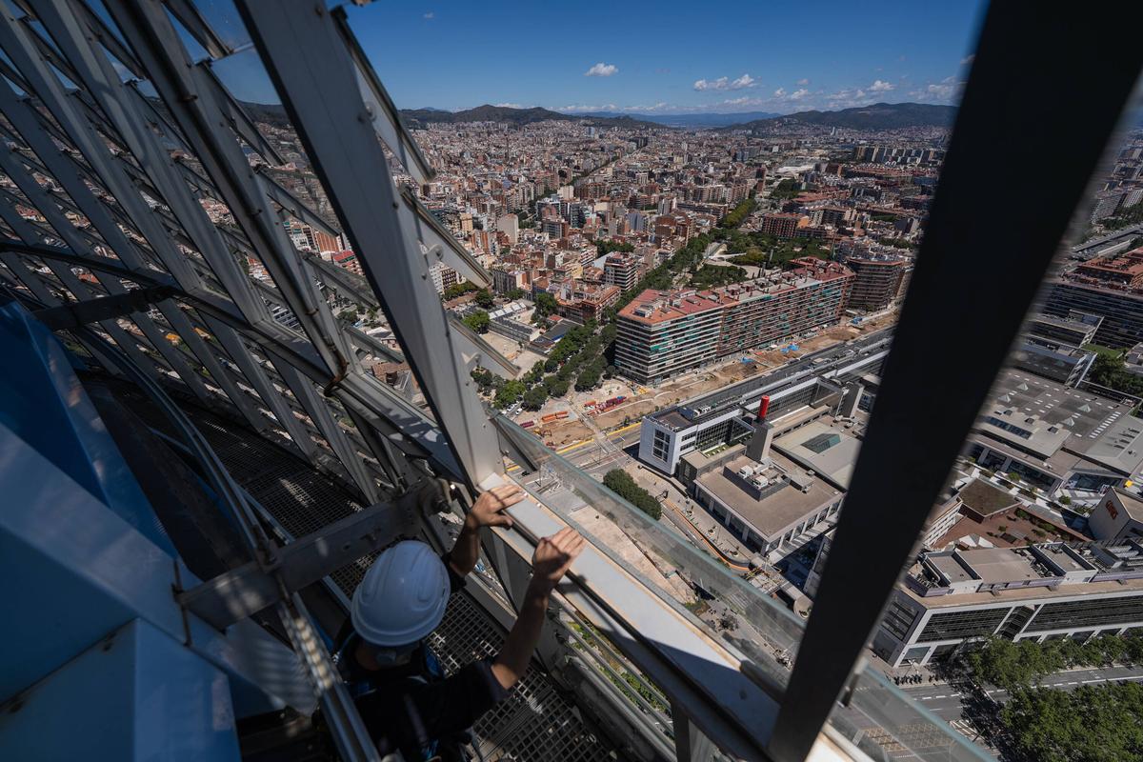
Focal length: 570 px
How much is the width of the hard hat? Round it. Approx. 0.2 metres.
Camera distance of the hard hat? Round it. Approx. 1.3 metres.
